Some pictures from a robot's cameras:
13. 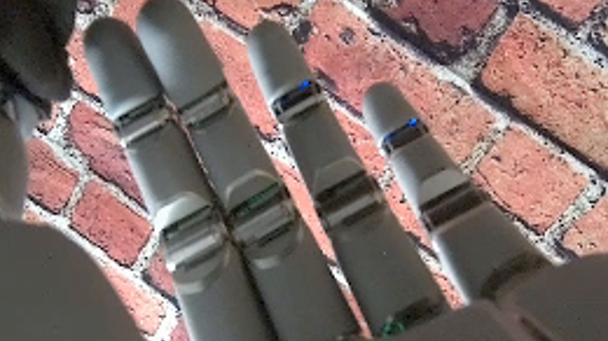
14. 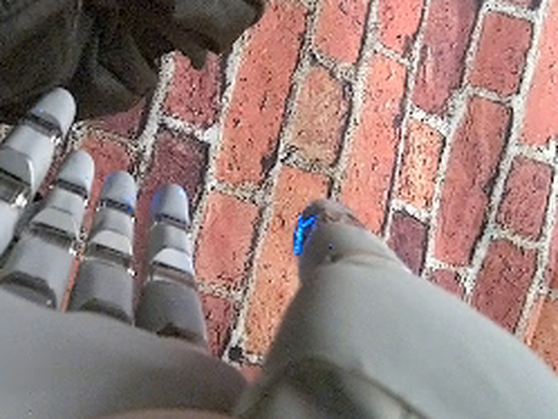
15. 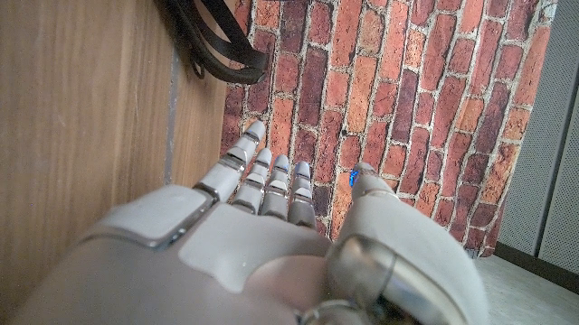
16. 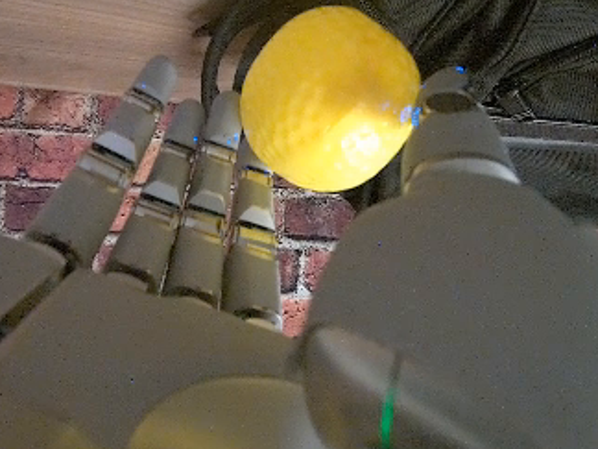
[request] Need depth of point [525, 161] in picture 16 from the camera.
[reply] Relative to the camera, point [525, 161] in picture 16 sits at a depth of 34.5 cm.
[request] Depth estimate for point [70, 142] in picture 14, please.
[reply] Looking through the camera, point [70, 142] in picture 14 is about 45.1 cm away.
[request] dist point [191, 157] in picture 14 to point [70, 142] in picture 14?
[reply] The distance from point [191, 157] in picture 14 to point [70, 142] in picture 14 is 12.3 cm.
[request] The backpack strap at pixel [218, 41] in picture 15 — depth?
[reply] The backpack strap at pixel [218, 41] in picture 15 has a depth from the camera of 31.3 cm.
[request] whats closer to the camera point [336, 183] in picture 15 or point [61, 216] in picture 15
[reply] Comparing point [336, 183] in picture 15 with point [61, 216] in picture 15, the nearer to the camera is point [61, 216] in picture 15.
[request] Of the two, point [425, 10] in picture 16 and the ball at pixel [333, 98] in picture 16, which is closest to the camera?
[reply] The nearer to the camera, of point [425, 10] in picture 16 and the ball at pixel [333, 98] in picture 16, is the ball at pixel [333, 98] in picture 16.
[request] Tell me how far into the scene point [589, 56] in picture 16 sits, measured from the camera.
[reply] Point [589, 56] in picture 16 has a depth from the camera of 22.2 cm.
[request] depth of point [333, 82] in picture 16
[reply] Point [333, 82] in picture 16 sits 11.7 cm from the camera.
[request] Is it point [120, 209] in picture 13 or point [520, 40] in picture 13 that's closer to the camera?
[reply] For point [120, 209] in picture 13 versus point [520, 40] in picture 13, closer to the camera is point [520, 40] in picture 13.
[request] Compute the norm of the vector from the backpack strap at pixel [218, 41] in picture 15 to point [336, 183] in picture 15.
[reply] Between the backpack strap at pixel [218, 41] in picture 15 and point [336, 183] in picture 15, the distance is 42.8 cm.
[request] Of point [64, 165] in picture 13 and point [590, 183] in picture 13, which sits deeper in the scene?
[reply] As for point [64, 165] in picture 13 and point [590, 183] in picture 13, the farther away is point [64, 165] in picture 13.
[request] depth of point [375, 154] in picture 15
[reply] The camera sees point [375, 154] in picture 15 at a depth of 58.2 cm.
